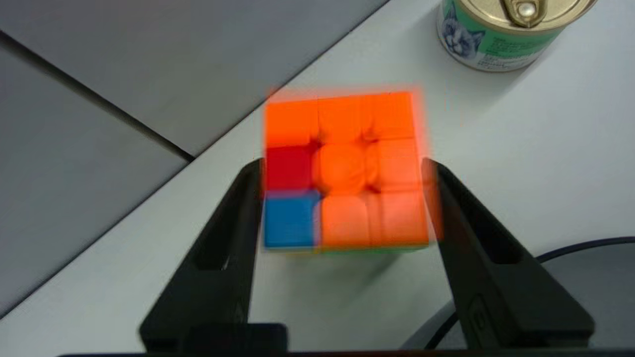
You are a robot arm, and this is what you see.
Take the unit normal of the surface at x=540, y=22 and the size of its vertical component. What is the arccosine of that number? 9 degrees
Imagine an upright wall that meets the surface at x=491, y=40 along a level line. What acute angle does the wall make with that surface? 0 degrees
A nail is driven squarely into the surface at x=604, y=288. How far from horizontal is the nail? 73 degrees
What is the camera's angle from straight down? 18 degrees
